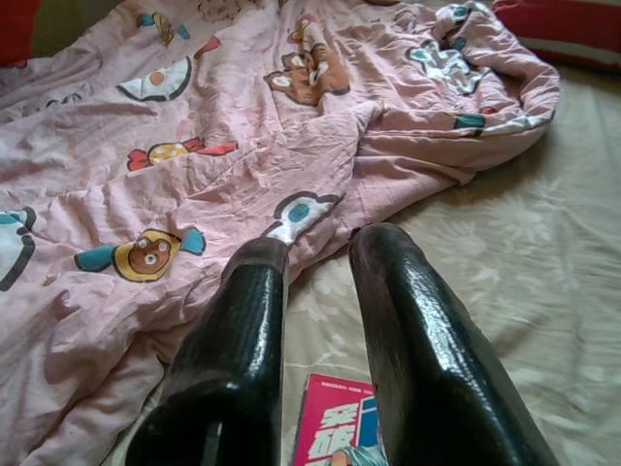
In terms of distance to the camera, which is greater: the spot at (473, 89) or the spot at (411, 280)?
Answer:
spot at (473, 89)
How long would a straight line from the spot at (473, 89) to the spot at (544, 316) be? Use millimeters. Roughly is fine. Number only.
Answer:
406
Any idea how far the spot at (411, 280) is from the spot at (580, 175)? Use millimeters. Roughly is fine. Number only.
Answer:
576
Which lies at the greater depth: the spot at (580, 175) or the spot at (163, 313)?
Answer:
spot at (580, 175)
